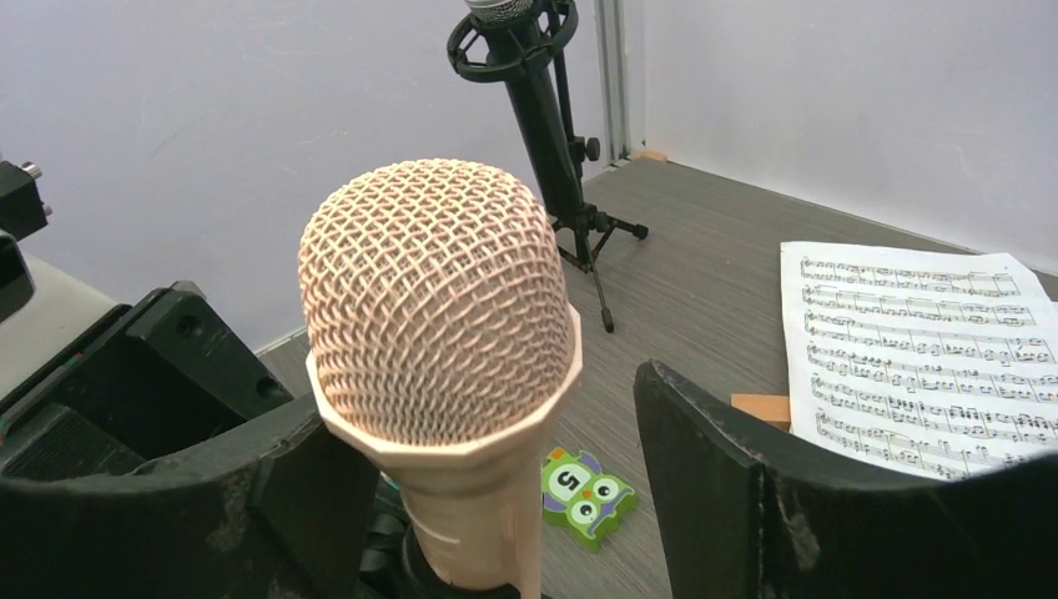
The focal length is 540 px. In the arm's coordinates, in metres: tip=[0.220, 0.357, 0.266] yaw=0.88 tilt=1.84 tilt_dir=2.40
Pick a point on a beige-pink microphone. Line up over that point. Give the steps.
Beige-pink microphone: pixel (442, 318)
Spot straight below the gripper: below the picture
Offset right in the picture ≈ 0.000 m
Offset up in the picture ≈ -0.050 m (measured parallel to the ground, though from here the point appears above the landing spot)
Picture right, in the arm's axes = (cos(yaw), sin(yaw)) = (cos(0.88), sin(0.88)) = (0.637, 0.771)
Picture up, in the arm's axes = (-sin(yaw), cos(yaw)) = (-0.771, 0.637)
Move = offset right × picture right + offset up × picture up = 0.000 × (0.637, 0.771) + (-0.050) × (-0.771, 0.637) = (0.039, -0.032) m
New position = tip + move = (0.220, 0.357) + (0.039, -0.032) = (0.259, 0.325) m
Distance to move = √(0.039² + (-0.032)²) = 0.050 m
Lined up before the move (within 0.02 m)? 0.050 ≥ 0.02, so no
